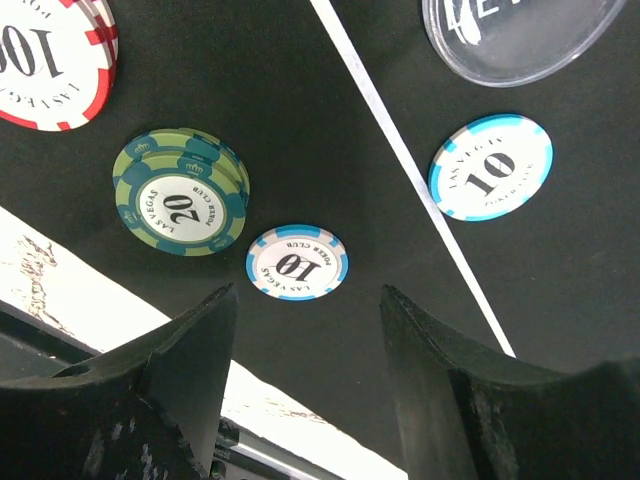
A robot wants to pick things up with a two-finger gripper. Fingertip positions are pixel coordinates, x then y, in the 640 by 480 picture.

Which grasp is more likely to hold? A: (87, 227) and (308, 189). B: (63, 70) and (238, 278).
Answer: A

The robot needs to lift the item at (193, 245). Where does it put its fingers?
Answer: [[74, 210], [305, 172]]

